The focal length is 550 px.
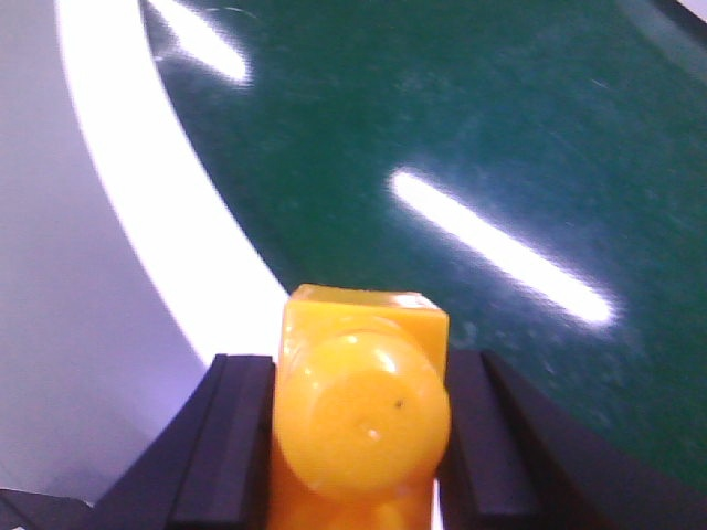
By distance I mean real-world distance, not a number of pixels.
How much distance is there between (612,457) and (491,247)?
32.2cm

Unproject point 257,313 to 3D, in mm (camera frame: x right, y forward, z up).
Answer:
(-58, 342, -41)

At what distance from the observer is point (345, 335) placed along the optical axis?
95 mm

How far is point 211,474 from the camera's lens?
0.08 meters

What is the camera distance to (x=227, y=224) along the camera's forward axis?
35.0 cm

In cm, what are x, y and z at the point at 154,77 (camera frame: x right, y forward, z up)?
(-14.3, 40.0, 12.3)

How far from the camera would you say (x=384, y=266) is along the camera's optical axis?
1.234ft

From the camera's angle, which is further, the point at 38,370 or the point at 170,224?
the point at 38,370

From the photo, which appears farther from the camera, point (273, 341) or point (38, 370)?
point (38, 370)

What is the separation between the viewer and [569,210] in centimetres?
41.3

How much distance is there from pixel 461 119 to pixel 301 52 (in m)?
0.15

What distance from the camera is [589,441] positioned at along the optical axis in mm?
81

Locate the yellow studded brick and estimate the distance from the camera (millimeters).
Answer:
[363,414], 88 millimeters

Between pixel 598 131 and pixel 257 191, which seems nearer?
pixel 257 191

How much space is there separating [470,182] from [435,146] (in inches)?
1.65

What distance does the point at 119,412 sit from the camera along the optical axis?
937 mm

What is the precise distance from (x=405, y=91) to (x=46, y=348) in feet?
2.69

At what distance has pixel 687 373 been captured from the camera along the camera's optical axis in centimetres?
35.4
